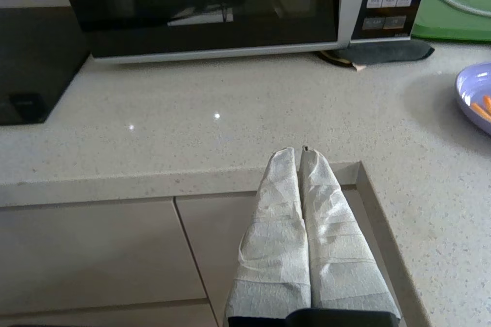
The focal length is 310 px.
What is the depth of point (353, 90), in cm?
45.0
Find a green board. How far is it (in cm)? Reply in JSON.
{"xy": [446, 23], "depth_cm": 54.6}
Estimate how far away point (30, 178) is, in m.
0.33
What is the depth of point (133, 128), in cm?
39.1
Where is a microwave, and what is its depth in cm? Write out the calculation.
Pixel: (139, 30)
Endpoints: (83, 31), (410, 31)
Span in pixels = 410 − 83 = 327 px
Physical span ≈ 47.1 cm
Distance from the camera = focal length × physical span ÷ span in pixels = 310 × 47.1 ÷ 327 = 44.7 cm
